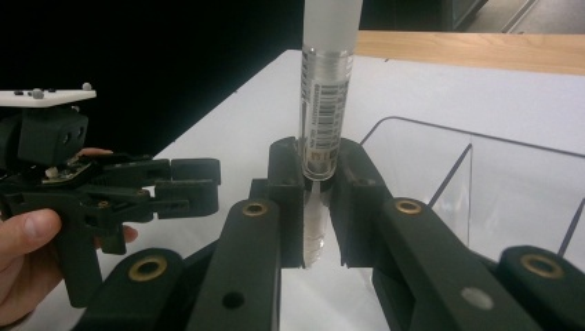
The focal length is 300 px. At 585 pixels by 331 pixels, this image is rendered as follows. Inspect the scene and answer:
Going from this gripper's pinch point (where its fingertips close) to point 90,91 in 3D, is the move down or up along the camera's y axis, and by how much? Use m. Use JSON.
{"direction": "up", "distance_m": 0.061}

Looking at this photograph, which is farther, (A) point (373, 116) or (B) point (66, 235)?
(A) point (373, 116)

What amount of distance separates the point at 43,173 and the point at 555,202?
337 mm

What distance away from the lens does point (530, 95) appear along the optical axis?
261mm

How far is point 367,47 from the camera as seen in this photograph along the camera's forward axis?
0.46 metres

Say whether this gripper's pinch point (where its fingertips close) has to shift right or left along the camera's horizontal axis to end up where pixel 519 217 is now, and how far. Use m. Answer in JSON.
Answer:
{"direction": "right", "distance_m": 0.141}

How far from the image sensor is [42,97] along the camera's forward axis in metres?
0.18

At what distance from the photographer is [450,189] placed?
228 millimetres

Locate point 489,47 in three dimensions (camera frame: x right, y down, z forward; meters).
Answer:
(0.238, -0.142, 0.359)

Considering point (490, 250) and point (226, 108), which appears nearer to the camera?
point (490, 250)

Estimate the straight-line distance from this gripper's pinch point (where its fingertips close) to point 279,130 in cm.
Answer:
25.7

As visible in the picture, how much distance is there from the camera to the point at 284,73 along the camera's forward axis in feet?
1.51

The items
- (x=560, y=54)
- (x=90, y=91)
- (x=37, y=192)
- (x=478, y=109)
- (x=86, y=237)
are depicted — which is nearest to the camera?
(x=37, y=192)

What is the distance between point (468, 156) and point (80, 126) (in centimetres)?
29.4

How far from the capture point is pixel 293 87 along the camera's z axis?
0.42m

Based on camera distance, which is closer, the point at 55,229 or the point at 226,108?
the point at 55,229

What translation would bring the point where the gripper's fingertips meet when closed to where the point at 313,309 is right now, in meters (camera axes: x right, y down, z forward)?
(0.006, 0.092, 0.091)

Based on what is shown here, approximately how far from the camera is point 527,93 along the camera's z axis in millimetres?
264

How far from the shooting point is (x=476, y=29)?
159.4 centimetres

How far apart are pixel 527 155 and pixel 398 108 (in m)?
0.12

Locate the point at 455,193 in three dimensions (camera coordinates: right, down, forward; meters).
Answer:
(0.123, 0.021, 0.224)

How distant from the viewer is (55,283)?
21.4 cm

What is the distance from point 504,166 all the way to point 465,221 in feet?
0.19

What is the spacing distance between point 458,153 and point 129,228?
0.898 feet

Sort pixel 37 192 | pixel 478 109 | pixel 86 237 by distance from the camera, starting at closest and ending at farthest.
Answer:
pixel 37 192
pixel 86 237
pixel 478 109

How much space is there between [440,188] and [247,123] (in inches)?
9.95

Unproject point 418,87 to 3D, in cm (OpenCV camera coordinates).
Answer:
(13.7, -8.4, 32.4)
